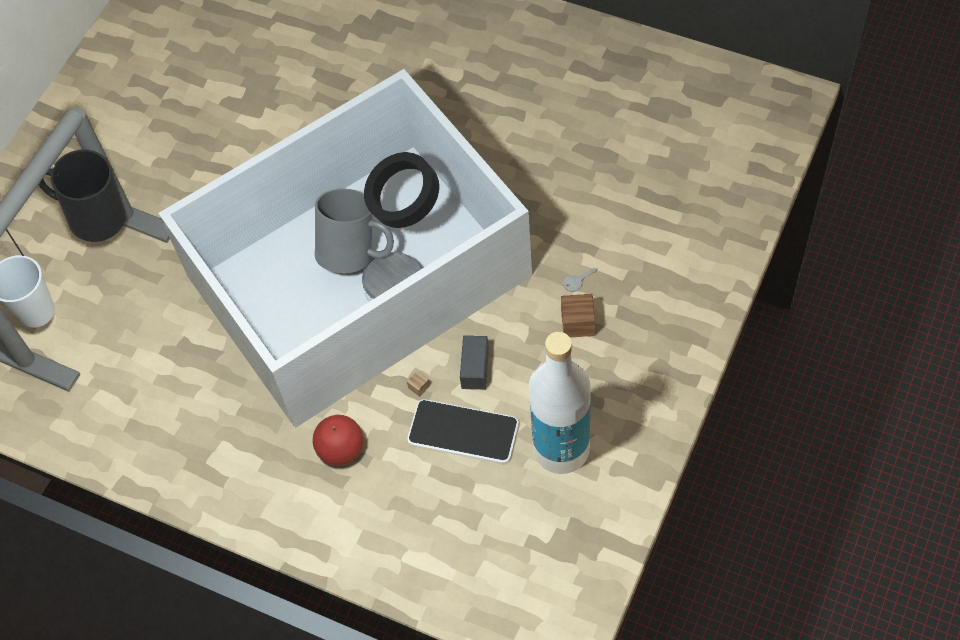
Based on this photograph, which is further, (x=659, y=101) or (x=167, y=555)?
(x=659, y=101)

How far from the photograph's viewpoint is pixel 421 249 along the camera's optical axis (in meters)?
2.13

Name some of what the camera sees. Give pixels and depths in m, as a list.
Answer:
- cube [418, 383]: 2.009 m
- block [474, 362]: 2.001 m

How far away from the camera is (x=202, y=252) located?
2.10m

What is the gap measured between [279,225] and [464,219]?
27.2 cm

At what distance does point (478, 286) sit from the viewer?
202.9 cm

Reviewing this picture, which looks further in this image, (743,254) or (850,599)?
(850,599)

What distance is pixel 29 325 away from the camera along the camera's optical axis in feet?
6.63

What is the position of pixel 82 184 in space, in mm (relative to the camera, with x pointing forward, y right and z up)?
(2045, -552, 188)

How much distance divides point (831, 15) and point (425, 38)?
626 mm

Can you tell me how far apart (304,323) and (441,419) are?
252 mm

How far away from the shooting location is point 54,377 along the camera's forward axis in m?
2.06

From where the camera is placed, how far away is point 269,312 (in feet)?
6.88

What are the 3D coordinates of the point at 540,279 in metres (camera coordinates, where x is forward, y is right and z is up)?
(2.101, 0.086, 0.058)

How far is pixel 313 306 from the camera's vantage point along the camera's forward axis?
2099 mm

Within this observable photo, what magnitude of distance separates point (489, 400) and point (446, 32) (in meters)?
0.65

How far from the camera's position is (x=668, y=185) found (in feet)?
7.10

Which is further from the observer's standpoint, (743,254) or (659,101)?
(659,101)
